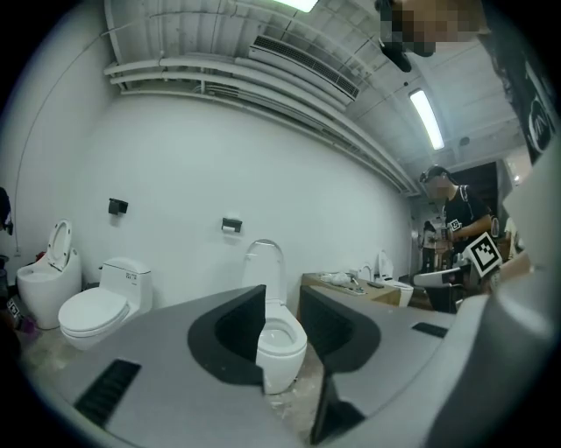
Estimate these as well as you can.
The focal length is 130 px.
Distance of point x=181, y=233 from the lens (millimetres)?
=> around 997 millimetres
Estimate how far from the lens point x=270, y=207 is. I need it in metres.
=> around 1.345 metres
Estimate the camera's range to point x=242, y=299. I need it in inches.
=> around 3.4 inches
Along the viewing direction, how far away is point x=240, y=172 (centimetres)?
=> around 125.9 centimetres
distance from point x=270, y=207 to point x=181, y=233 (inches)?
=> around 34.2 inches
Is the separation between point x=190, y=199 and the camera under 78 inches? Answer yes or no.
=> yes
